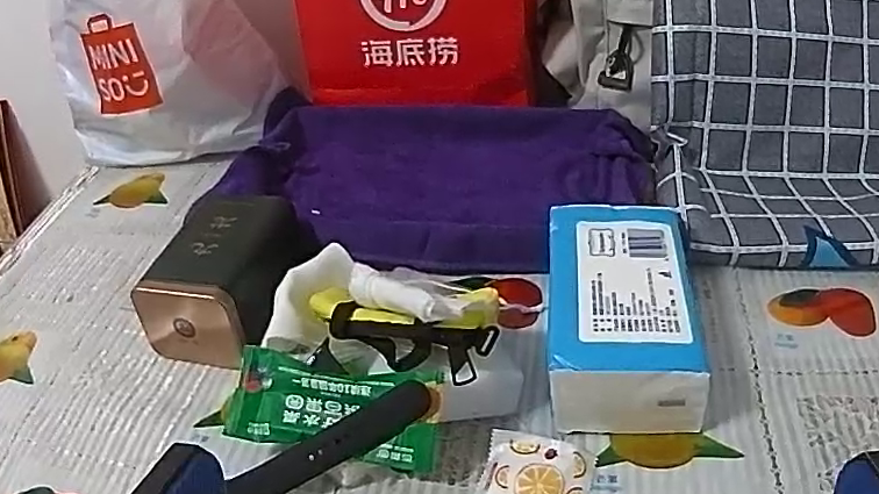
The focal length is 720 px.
Question: A scan reads the image's pixels row by row starting from the bottom. Which does it reach first, the blue tissue pack at (x=628, y=315) or the small fruit-print packet at (x=535, y=489)? Return JSON.
Answer: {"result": "the small fruit-print packet"}

Question: After the green wipes pack at (x=331, y=410) and the small fruit-print packet at (x=535, y=489) trade places, the green wipes pack at (x=331, y=410) ends up on which side of where it started in the image, right or left? Return JSON.
Answer: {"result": "right"}

Question: Of the two upright gridlines in a rule-of-thirds overlay, which one, left or right, is closer to the blue tissue pack at (x=628, y=315)? Return JSON.
Answer: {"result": "right"}

Question: Taking x to grow rightward, would the offset dx = x_centre - x_object for the checked cushion at (x=797, y=83) be positive or negative? Return JSON.
Answer: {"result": "negative"}

Question: Would the blue tissue pack at (x=628, y=315) fit inside a box that only just holds the checked cushion at (x=797, y=83)? Return JSON.
Answer: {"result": "yes"}

Question: If a banner gradually covered the image from the bottom up, which of the small fruit-print packet at (x=535, y=489) or the blue tissue pack at (x=628, y=315) would be hidden first? Return JSON.
Answer: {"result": "the small fruit-print packet"}

